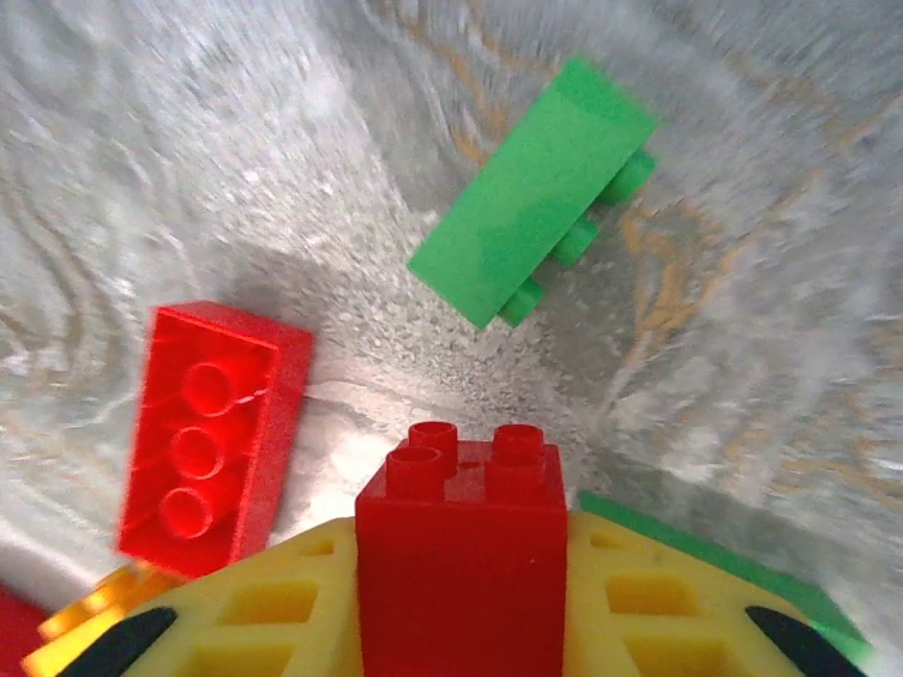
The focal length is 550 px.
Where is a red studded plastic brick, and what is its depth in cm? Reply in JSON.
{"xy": [462, 521], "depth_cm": 7.7}
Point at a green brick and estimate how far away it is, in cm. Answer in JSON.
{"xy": [572, 154], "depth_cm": 9.6}
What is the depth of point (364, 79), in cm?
13.1
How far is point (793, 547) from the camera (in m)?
0.131
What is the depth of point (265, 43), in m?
0.134
